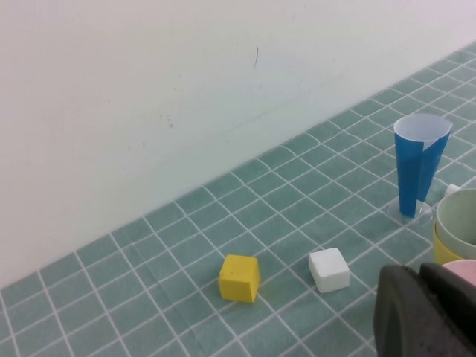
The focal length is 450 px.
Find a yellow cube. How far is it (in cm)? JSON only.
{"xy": [240, 278], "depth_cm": 48.0}
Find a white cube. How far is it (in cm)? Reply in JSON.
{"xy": [328, 265], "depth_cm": 48.2}
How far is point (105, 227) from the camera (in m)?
0.62
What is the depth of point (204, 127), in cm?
64.6
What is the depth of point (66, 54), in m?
0.49
